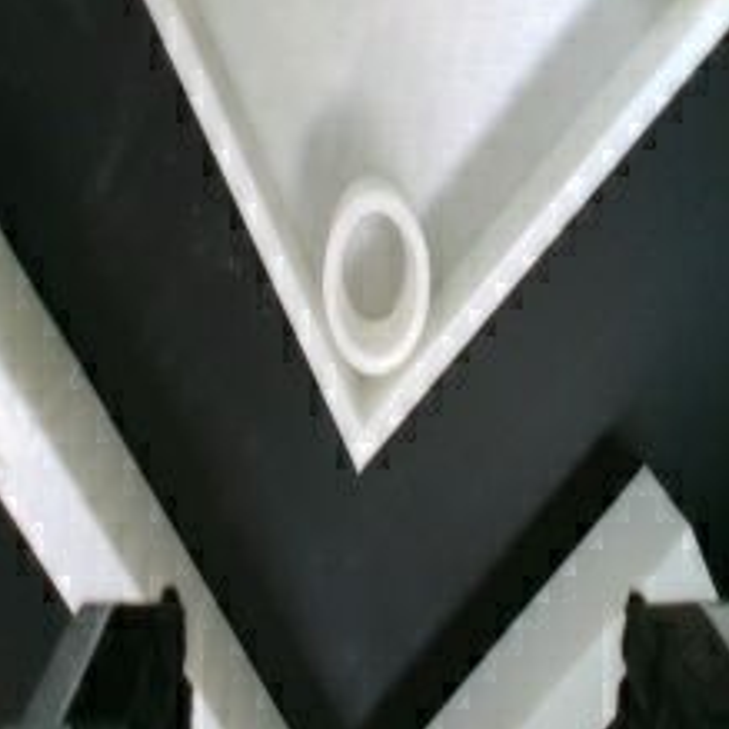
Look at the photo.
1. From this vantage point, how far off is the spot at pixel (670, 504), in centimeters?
18.9
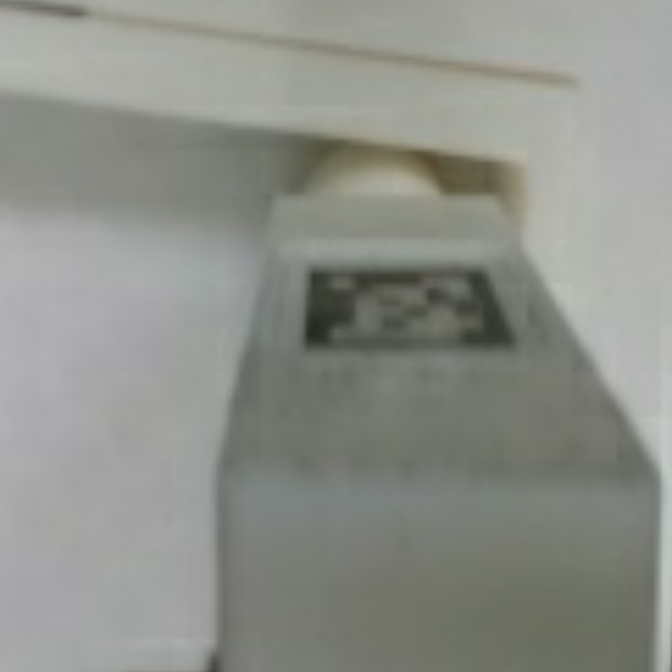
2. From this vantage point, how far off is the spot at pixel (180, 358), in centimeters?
14.8
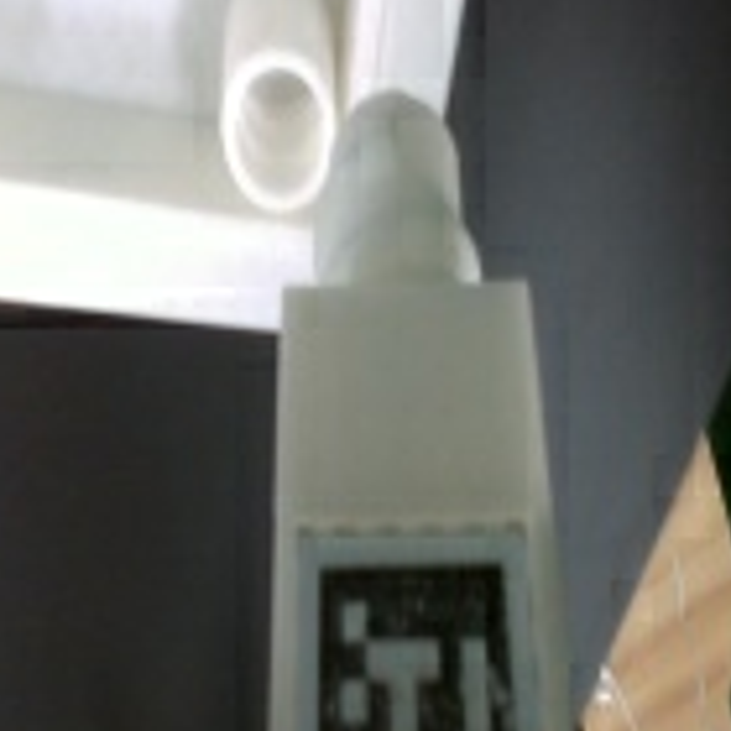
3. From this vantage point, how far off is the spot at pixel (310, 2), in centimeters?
23.6
